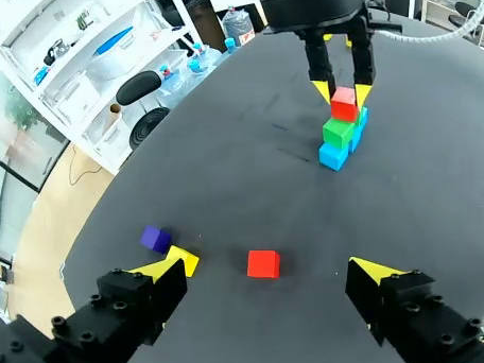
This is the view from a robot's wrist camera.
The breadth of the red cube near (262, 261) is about 3.4 cm.
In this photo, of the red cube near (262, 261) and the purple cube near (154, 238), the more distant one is the purple cube.
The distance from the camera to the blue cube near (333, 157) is 27.7 cm.
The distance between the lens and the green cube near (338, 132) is 25.5 cm.
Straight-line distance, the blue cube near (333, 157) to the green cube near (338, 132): 3.6 cm.
